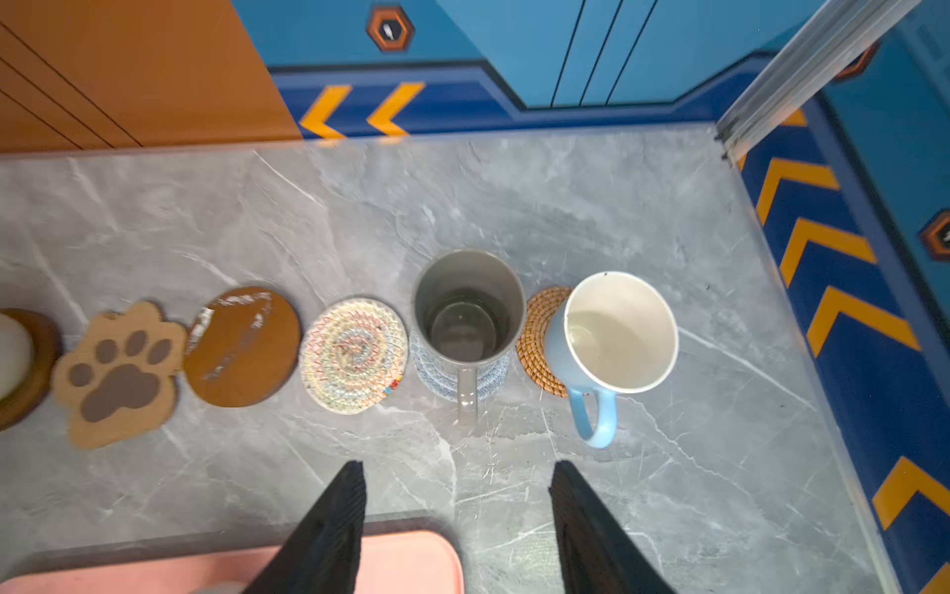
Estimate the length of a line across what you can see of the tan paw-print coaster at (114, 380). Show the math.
Physical span ≈ 12.3 cm
Edge pixels: (104, 312), (141, 433)
Span in pixels = √((141 - 104)² + (433 - 312)²) = 127 px
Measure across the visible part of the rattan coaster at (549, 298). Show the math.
Physical span ≈ 9.6 cm
Edge pixels: (541, 386), (545, 288)
Span in pixels = √((545 - 541)² + (386 - 288)²) = 98 px
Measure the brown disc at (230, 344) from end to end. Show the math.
Physical span ≈ 10.7 cm
Edge pixels: (189, 334), (295, 360)
Span in pixels = √((295 - 189)² + (360 - 334)²) = 109 px
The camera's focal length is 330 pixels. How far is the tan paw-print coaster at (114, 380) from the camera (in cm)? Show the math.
Depth = focal length × physical span / span in pixels = 330 × 12.3 / 127 = 32.0 cm
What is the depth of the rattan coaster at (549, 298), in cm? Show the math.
Depth = focal length × physical span / span in pixels = 330 × 9.6 / 98 = 32.3 cm
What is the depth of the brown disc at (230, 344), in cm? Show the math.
Depth = focal length × physical span / span in pixels = 330 × 10.7 / 109 = 32.4 cm
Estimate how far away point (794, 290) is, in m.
0.417
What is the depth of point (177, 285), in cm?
35.1
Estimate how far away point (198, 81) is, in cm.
35.7
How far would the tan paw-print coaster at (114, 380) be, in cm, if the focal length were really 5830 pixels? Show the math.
Depth = focal length × physical span / span in pixels = 5830 × 12.3 / 127 = 564.6 cm
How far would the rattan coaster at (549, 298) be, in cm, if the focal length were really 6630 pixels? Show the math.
Depth = focal length × physical span / span in pixels = 6630 × 9.6 / 98 = 649.5 cm
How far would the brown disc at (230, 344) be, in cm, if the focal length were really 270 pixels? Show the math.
Depth = focal length × physical span / span in pixels = 270 × 10.7 / 109 = 26.5 cm
